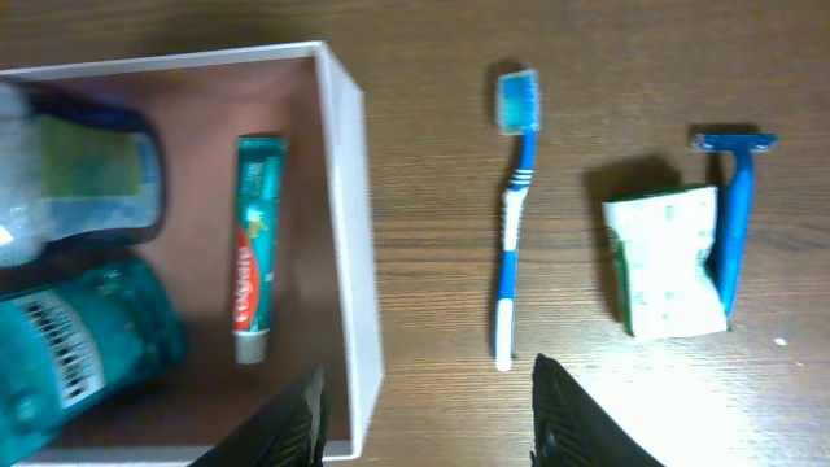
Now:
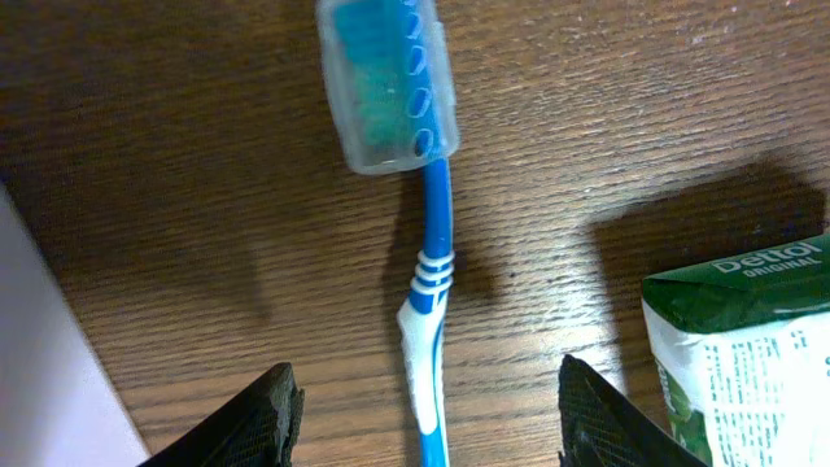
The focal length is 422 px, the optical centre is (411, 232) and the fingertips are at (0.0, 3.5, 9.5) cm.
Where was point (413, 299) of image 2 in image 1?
[510, 185]
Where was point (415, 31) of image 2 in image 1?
[530, 89]
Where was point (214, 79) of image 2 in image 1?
[450, 99]
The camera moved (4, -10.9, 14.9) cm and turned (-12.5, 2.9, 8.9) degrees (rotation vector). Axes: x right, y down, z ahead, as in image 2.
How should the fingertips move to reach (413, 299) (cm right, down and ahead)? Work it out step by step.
In image 1: (510, 185)
Lens distortion: small
Corrected for the turn = (510, 185) rotated by (12.5, -2.9, -8.9) degrees = (476, 75)
Shift in y = 75 - 299 = -224 px
Pixels from centre = 75 - 232 = -157 px
Depth = (focal length * move down - pixels from centre * move ahead) / shift = (422 * (-10.9) - (-157) * 14.9) / (-224) = (-4599.8 - (-2339.3)) / (-224) = -2260.5 / (-224) = 10.1 cm
Right of the camera = (x - centre x) * depth / focal length = (413 - 411) * 10.1 / 422 = 0.0 cm
Down from the camera = (y - centre y) * depth / focal length = (299 - 232) * 10.1 / 422 = 1.6 cm
From the fingertips = (right, down, depth) - fingertips = (0.0, 1.6, 10.1) - (0.0, 3.5, 9.5) = (0.0, -1.9, 0.6) cm
Between the fingers? maybe
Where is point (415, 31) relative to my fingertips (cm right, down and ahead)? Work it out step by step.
In image 1: (530, 89)
Lens distortion: small
Corrected for the turn = (530, 89) rotated by (12.5, -2.9, -8.9) degrees = (486, -38)
Shift in x = 486 - 415 = 71 px
Pixels from centre = 486 - 411 = 75 px
Depth = (focal length * move right - pixels from centre * move ahead) / shift = (422 * 4 - 75 * 14.9) / 71 = (1688 - 1117.5) / 71 = 570.5 / 71 = 8.0 cm
Right of the camera = (x - centre x) * depth / focal length = (415 - 411) * 8.0 / 422 = 0.1 cm
Down from the camera = (y - centre y) * depth / focal length = (31 - 232) * 8.0 / 422 = -3.8 cm
From the fingertips = (right, down, depth) - fingertips = (0.1, -3.8, 8.0) - (0.0, 3.5, 9.5) = (0.1, -7.3, -1.5) cm
Between the fingers? no
